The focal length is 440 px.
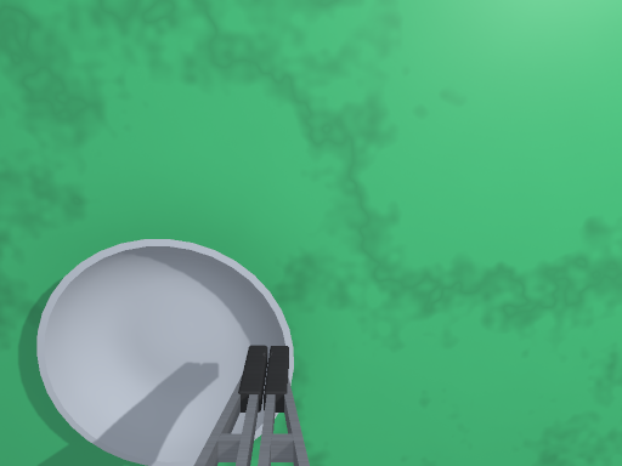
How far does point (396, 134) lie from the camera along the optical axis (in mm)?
193

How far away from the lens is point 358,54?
7.25 inches

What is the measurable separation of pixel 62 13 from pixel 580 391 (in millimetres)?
296

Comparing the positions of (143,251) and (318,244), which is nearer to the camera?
(143,251)

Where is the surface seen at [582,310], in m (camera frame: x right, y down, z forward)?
(0.133, 0.038, 0.216)

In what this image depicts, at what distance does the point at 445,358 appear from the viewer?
22.0cm

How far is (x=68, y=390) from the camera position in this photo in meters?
0.194

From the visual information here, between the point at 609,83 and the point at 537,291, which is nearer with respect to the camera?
the point at 609,83

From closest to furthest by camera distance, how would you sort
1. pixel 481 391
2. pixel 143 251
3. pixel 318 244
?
pixel 143 251
pixel 318 244
pixel 481 391

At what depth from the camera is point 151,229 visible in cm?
19.9

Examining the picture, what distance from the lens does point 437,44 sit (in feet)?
0.604

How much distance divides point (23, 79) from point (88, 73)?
2.7 cm

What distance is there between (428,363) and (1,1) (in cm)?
24.3

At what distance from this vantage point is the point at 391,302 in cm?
21.2

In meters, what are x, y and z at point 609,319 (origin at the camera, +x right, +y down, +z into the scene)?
(0.147, 0.043, 0.218)

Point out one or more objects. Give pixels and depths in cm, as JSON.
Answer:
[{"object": "bowl", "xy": [154, 346], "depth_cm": 20.9}]

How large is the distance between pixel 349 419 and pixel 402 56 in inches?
6.90

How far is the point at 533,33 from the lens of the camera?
0.605 feet
